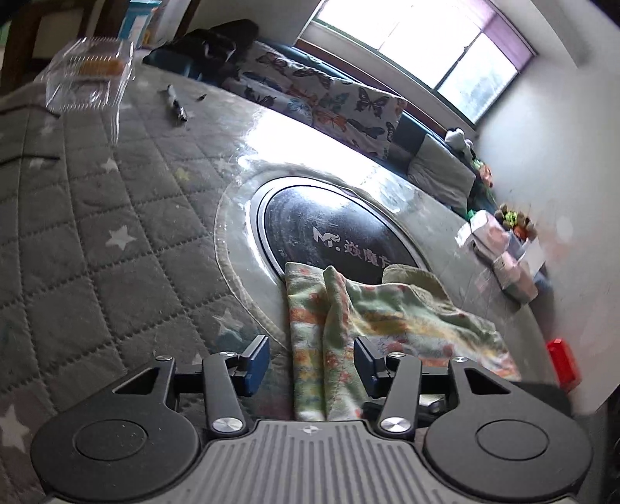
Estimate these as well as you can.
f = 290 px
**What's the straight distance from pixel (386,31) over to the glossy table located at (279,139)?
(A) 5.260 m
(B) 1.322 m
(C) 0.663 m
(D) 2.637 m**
(D)

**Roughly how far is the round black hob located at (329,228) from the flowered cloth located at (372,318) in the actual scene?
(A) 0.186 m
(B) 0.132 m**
(B)

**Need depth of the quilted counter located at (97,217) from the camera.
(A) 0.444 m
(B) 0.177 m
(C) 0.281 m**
(B)

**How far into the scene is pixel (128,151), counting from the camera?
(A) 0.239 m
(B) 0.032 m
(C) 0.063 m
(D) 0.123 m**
(A)

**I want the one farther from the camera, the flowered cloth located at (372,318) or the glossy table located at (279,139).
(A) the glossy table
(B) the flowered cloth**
(A)

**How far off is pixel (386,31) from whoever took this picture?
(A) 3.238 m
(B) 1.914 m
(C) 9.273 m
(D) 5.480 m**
(B)

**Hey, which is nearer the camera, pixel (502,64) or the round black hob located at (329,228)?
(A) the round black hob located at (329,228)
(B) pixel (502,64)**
(A)

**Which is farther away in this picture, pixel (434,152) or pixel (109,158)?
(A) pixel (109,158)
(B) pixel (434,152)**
(B)

